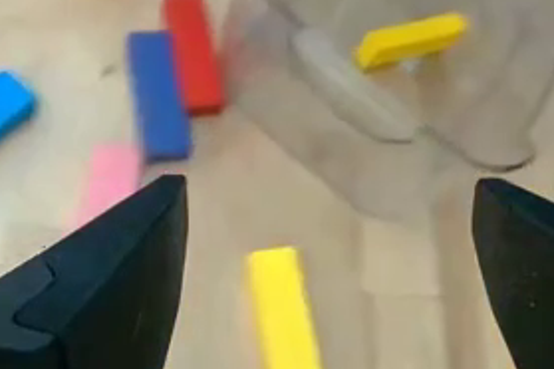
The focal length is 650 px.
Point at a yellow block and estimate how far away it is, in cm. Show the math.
Pixel: (288, 338)
Edge pixels: (259, 328), (310, 318)
Span in pixels = √((310 − 259)² + (328 − 318)²) = 52 px
Real span ≈ 2.6 cm
Distance = focal length × real span / span in pixels = 650 × 2.6 / 52 = 32.5 cm
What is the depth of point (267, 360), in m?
0.310
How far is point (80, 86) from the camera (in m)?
0.354
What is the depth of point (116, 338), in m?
0.072
